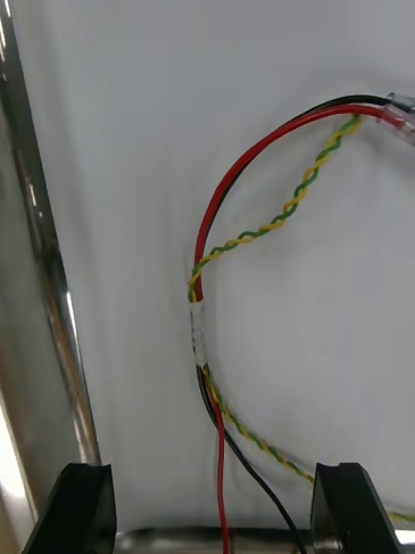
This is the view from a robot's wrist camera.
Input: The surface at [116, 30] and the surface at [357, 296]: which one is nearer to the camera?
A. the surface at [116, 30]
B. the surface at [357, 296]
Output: A.
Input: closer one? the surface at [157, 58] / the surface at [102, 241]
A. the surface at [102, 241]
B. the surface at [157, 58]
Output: B.
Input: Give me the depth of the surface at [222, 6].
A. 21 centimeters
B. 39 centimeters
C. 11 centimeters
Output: C.
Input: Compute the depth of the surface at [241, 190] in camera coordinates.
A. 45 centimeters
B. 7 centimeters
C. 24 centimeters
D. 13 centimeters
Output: D.
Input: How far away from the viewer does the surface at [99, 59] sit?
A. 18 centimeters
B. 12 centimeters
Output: B.
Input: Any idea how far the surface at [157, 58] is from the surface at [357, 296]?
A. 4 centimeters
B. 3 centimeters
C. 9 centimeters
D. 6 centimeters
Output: C.
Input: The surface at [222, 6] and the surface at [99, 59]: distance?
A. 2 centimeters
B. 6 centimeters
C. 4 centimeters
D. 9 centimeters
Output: C.
